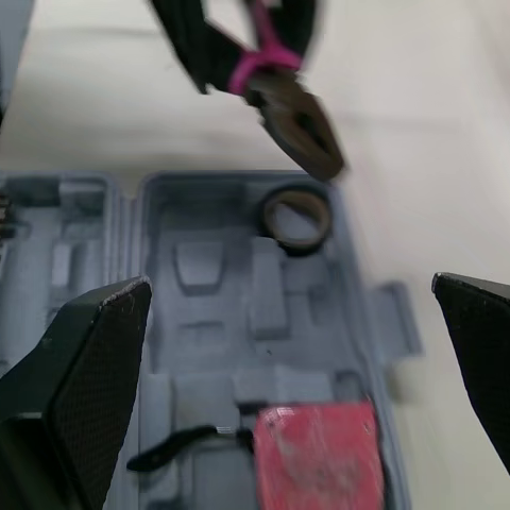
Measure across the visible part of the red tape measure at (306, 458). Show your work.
True size ≈ 5.7 cm
Opposite edges: (255, 462), (379, 454)
Size in the image = sqrt((379 - 255)^2 + (462 - 454)^2) = 124 px
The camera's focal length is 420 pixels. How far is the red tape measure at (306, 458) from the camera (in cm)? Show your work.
Distance = focal length * true size / size in the image = 420 * 5.7 / 124 = 19.3 cm
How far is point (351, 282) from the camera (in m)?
0.228
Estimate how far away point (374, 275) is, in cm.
24.6
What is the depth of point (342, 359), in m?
0.213
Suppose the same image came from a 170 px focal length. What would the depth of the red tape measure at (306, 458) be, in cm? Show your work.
Distance = focal length * true size / size in the image = 170 * 5.7 / 124 = 7.8 cm
